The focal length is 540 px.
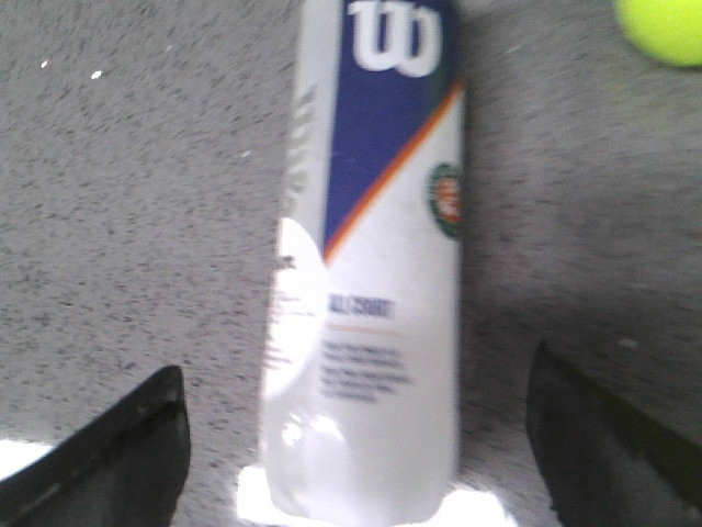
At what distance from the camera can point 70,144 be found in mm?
338

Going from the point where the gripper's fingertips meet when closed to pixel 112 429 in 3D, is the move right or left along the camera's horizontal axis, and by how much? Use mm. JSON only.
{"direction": "left", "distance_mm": 40}

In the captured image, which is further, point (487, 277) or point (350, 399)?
point (487, 277)

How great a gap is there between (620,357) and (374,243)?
0.118m

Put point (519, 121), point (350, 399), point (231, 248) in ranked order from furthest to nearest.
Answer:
point (231, 248)
point (519, 121)
point (350, 399)

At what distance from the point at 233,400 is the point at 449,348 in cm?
12.3

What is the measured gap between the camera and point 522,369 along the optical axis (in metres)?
0.234

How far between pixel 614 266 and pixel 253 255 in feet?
0.563

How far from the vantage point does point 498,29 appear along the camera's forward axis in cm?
27.7

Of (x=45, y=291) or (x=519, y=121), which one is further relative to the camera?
(x=45, y=291)

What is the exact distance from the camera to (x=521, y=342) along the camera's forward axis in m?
0.237

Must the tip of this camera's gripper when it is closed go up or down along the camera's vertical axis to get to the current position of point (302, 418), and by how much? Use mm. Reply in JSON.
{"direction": "down", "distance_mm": 26}

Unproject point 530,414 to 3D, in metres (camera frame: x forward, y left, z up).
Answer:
(0.113, -0.038, -0.034)

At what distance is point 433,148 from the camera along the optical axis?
20.8 cm

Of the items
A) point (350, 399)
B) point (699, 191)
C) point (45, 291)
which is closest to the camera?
point (350, 399)

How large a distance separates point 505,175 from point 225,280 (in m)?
0.151

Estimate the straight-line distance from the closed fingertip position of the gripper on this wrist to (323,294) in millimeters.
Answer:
77

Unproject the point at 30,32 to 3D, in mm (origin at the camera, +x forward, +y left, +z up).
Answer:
(374, 218, 150)

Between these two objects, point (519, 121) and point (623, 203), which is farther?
point (519, 121)

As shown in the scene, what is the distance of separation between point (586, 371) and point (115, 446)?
0.651 ft

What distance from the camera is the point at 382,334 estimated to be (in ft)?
0.610

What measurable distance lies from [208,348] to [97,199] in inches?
4.70

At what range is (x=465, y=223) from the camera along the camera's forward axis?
0.840 feet

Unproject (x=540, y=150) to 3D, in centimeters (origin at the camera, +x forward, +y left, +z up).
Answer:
(25.5, -9.1, 4.7)

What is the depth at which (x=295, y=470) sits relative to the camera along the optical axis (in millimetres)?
185

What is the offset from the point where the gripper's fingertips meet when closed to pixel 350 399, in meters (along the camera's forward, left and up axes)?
(0.065, 0.002, -0.018)

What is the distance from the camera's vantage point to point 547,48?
0.878ft
